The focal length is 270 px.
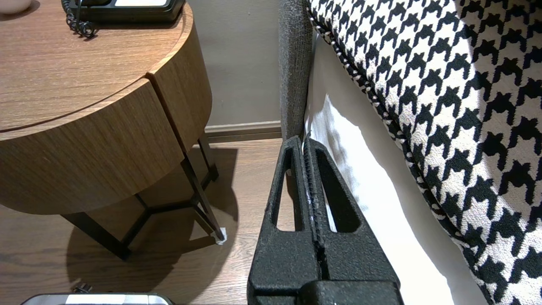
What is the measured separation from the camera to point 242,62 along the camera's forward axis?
2.654 ft

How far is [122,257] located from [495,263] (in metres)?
0.871

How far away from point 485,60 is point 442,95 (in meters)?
0.036

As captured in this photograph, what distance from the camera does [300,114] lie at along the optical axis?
1.687 feet

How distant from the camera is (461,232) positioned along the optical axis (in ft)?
0.597

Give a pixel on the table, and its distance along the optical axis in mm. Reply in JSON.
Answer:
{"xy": [84, 110], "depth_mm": 301}

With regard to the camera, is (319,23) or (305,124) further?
(305,124)

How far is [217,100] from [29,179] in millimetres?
637

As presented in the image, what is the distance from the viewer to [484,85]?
0.624ft

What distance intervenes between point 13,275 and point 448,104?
1.114 m

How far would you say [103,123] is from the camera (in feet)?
1.033

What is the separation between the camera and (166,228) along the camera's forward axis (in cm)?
85.4

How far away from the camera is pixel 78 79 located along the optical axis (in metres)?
0.340

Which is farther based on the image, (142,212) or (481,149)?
(142,212)

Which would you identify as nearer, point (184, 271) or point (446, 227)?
point (446, 227)

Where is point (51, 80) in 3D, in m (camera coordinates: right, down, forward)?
(-0.285, -0.092, 0.340)

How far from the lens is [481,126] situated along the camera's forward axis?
18.3 cm

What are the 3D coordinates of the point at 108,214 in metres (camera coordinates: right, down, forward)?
(-0.534, 0.201, 0.863)
